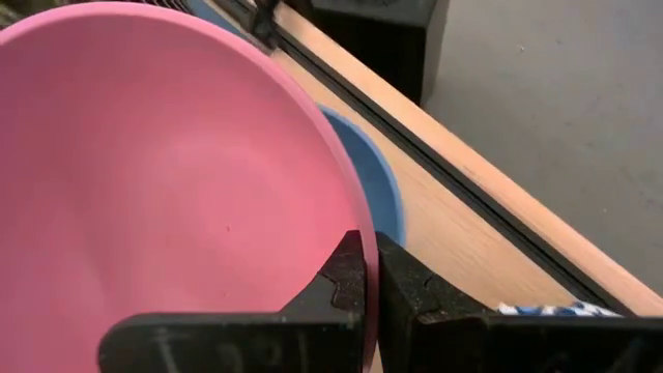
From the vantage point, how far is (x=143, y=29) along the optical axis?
0.314 ft

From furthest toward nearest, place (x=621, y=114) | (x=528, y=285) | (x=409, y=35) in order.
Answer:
(x=621, y=114), (x=409, y=35), (x=528, y=285)

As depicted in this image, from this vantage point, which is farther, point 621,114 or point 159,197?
point 621,114

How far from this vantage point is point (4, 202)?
120mm

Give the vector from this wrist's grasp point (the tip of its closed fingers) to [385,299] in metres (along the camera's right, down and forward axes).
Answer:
(0.002, 0.008, -0.031)

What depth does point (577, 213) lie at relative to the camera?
980mm

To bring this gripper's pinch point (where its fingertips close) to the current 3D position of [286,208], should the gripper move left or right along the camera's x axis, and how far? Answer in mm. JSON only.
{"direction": "left", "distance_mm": 27}

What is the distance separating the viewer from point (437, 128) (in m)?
0.283

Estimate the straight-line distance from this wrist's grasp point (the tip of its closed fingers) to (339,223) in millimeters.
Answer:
11

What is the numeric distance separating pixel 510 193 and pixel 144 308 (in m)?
0.253

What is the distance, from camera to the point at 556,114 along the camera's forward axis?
1053mm

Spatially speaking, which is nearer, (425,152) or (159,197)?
(159,197)

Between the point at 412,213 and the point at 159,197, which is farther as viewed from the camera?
the point at 412,213

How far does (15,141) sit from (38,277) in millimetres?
52

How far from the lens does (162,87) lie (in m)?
0.113

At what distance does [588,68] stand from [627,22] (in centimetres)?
20.3

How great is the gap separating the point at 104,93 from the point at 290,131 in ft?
0.219

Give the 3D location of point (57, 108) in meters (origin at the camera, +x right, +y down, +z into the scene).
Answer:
(-0.095, -0.027, 0.114)

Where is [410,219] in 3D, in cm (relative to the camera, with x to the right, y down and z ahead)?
(5.6, 2.2, 24.0)

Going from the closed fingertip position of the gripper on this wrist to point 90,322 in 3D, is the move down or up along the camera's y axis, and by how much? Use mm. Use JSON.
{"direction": "down", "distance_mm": 36}

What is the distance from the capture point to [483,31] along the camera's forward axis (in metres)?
1.165

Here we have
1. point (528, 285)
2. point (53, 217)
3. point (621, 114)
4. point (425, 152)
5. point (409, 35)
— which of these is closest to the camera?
point (53, 217)

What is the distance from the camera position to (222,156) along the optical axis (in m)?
0.126

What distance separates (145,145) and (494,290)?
21.7cm

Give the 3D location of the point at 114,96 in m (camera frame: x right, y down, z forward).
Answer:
(-0.076, -0.032, 0.116)

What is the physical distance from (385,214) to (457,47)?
3.741 ft

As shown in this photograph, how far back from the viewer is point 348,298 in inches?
2.49
